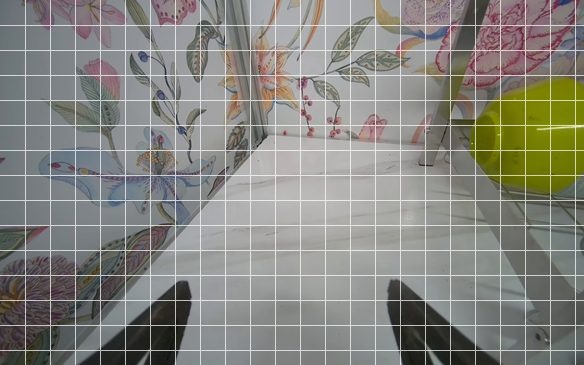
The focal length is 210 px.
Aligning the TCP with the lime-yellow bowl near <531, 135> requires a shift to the right.
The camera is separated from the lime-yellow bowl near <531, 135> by 19.6 cm.
